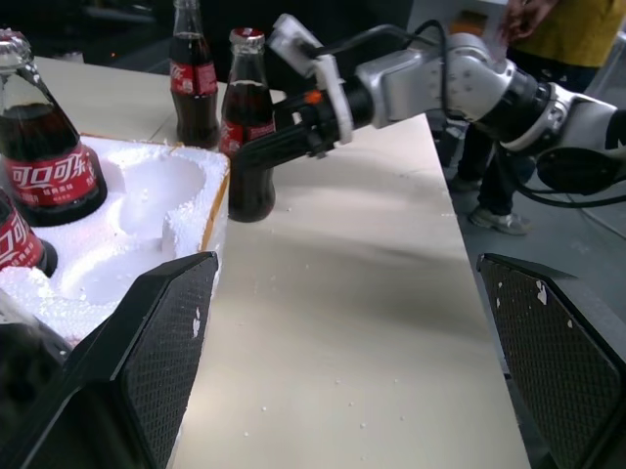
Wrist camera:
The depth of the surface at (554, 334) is 7 cm.
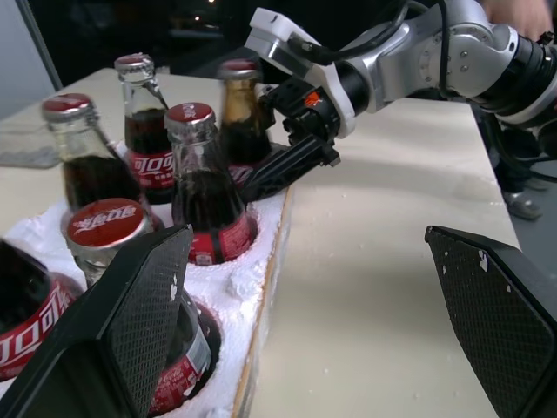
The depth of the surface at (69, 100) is 21 cm.
